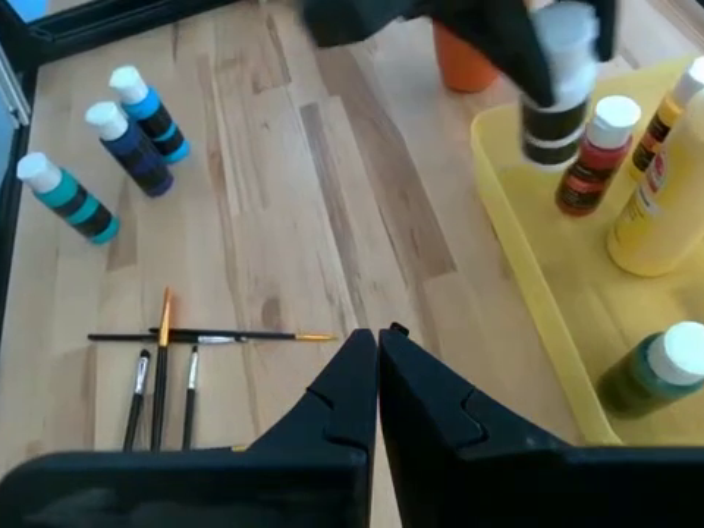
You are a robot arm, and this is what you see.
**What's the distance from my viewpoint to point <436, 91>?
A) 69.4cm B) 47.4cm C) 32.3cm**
B

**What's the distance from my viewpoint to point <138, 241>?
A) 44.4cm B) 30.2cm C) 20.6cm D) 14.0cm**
A

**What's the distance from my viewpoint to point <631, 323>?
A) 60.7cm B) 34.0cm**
B

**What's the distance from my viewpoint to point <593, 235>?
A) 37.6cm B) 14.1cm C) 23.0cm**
A

